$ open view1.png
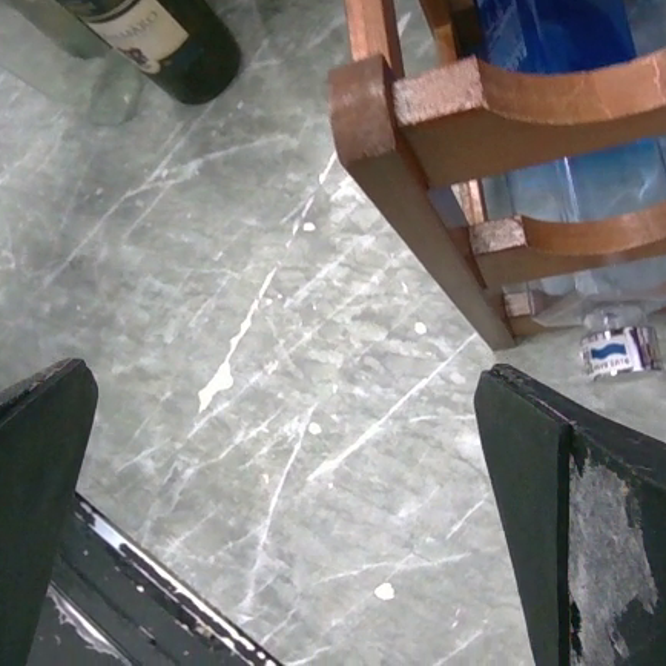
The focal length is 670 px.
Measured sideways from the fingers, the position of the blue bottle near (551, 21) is 13.2 centimeters right.
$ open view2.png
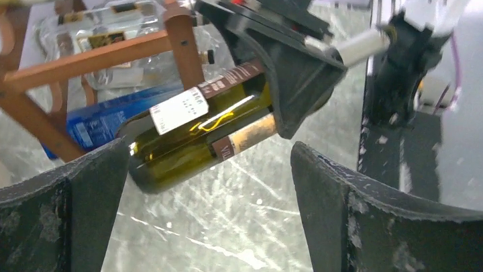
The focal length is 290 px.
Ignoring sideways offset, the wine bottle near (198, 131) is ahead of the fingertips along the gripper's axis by 5.8 centimeters.
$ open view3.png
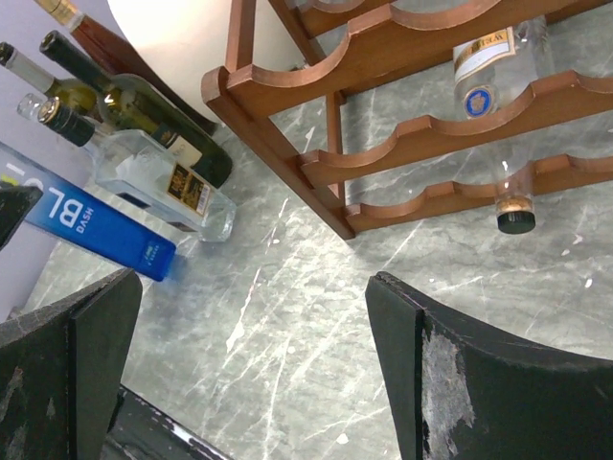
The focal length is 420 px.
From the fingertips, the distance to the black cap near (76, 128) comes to 35.0 centimeters.
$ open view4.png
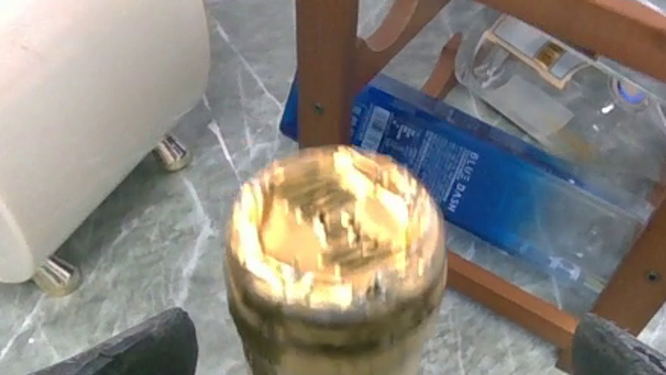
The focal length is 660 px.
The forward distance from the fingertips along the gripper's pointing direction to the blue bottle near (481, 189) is 21.4 centimeters.
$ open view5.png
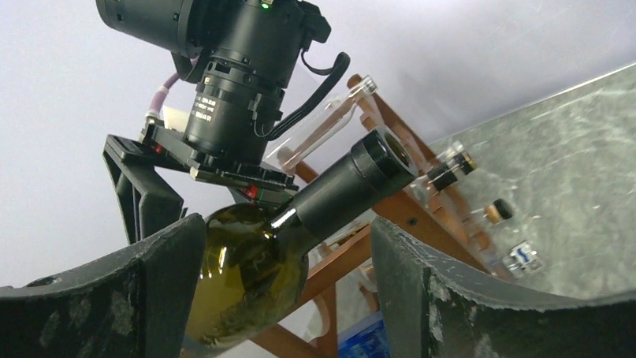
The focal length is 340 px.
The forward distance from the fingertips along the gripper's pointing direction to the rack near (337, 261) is 5.8 centimeters.
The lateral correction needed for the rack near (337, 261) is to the right.
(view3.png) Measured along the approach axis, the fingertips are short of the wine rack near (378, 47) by 16.4 centimeters.
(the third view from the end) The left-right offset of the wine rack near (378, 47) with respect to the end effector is 7.2 centimeters right.
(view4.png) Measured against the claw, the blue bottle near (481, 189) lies right.
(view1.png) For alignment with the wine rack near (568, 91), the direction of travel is right.
